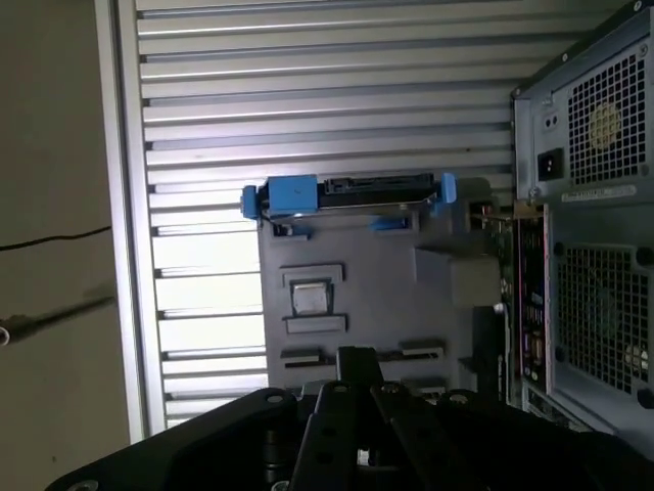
deeper object, the point at column 95, row 183 vs the point at column 296, row 399 ... point at column 95, row 183
estimated 3D distance, the point at column 95, row 183 to the point at column 92, row 165 (cm) ... 5.4
the point at column 505, row 210 distance to camera (cm) ... 38.0
the point at column 92, row 165 distance from viewpoint (cm) ... 117.4
proximity winner the point at column 508, row 381 vs the point at column 240, row 85 ... point at column 508, row 381
the point at column 25, row 143 range from camera (cm) ... 116.8
